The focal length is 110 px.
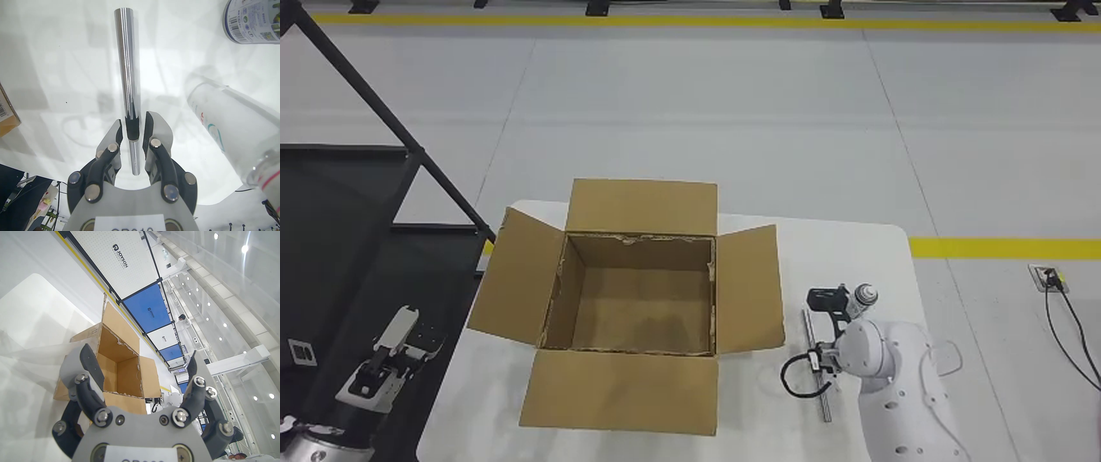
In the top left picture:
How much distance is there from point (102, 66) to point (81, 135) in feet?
0.39

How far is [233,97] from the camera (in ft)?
0.23

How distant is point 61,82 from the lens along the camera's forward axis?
0.428 ft

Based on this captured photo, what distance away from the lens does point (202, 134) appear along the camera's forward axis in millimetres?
144

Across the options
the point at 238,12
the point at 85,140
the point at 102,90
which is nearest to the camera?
the point at 238,12

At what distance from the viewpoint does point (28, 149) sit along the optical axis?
0.728 ft

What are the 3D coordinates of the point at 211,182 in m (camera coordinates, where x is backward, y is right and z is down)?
(-0.199, 0.148, 0.138)

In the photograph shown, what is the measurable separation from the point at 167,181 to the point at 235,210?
9.014ft

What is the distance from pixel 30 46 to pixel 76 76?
63mm

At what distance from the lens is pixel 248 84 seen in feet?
0.34

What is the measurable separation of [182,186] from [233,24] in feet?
0.40

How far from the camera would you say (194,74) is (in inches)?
4.23

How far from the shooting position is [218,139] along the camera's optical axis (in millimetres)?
67

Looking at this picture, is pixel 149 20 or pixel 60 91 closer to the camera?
pixel 149 20

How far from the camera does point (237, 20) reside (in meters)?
0.07

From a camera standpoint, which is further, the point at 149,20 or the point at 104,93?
the point at 104,93

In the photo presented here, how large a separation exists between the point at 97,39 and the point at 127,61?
0.131 ft

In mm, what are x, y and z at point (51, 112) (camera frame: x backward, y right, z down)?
(-158, -130, 0)

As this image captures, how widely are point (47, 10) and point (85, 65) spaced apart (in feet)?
0.21

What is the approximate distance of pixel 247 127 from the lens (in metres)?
0.05

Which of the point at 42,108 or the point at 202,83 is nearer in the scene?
the point at 202,83

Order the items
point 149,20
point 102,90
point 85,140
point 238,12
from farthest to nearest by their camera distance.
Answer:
point 85,140 → point 102,90 → point 149,20 → point 238,12

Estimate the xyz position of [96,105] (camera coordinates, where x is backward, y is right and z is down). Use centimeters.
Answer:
(-14.1, -5.4, -1.0)
